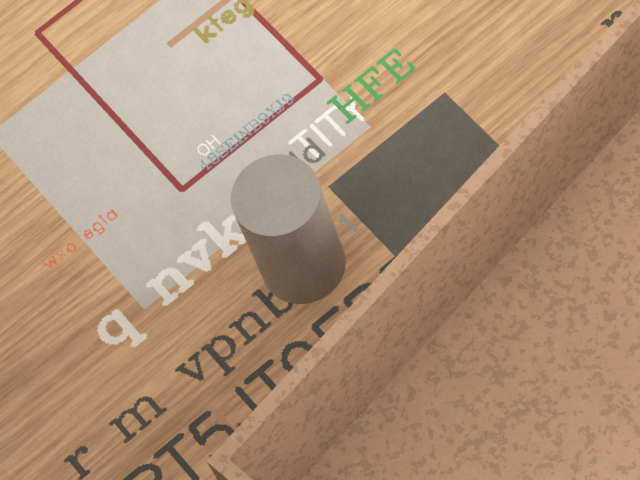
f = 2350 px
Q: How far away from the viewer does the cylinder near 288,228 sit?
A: The depth of the cylinder near 288,228 is 93.6 cm.
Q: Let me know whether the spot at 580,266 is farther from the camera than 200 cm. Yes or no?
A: no
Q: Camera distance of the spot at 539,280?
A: In this image, the depth of the spot at 539,280 is roughly 97.7 cm.
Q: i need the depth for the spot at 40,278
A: Measured from the camera, the spot at 40,278 is 102.1 cm away.
